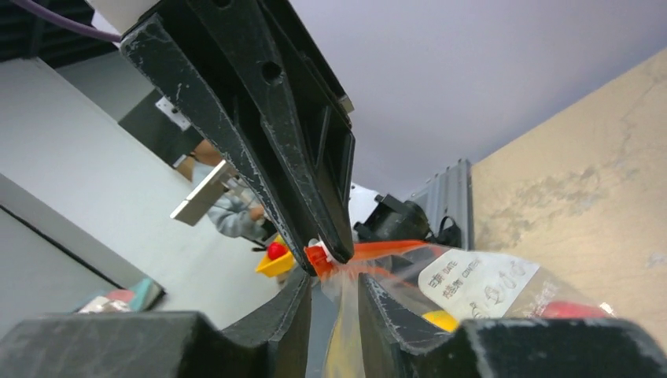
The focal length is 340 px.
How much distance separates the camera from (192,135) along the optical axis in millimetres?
1163

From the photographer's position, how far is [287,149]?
139mm

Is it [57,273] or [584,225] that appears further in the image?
[57,273]

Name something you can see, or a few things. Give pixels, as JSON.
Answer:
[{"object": "zipper", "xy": [394, 248]}]

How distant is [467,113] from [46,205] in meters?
2.730

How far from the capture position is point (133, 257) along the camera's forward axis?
94.59 inches

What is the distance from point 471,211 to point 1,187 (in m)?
2.915

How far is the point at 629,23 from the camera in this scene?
489 millimetres

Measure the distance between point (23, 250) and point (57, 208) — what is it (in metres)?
0.325

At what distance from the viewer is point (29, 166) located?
229.4cm

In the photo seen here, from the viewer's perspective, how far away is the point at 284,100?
0.138 m

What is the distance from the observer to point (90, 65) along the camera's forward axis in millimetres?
3194

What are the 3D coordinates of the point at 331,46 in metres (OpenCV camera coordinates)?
(-0.015, -0.271, 0.633)

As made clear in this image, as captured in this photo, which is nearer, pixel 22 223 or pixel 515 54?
pixel 515 54

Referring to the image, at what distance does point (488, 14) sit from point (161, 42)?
550 millimetres

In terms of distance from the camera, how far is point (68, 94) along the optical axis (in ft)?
9.155

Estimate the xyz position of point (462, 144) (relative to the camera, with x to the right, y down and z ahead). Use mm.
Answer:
(244, -96, 675)

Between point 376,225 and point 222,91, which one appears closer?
point 222,91
